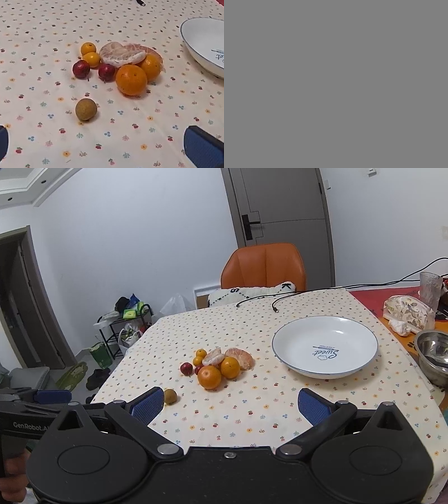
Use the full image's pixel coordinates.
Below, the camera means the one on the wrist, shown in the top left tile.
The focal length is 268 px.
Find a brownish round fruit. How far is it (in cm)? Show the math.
Location: (86, 109)
Edges: (76, 115), (95, 103)
Size in pixels = √((95 − 76)² + (115 − 103)²) = 22 px
Real size ≈ 2.8 cm
Distance from the camera = focal length × real size / size in pixels = 268 × 2.8 / 22 = 34.1 cm
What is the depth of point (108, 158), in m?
0.282
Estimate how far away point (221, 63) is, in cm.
45.4
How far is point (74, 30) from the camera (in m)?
0.506
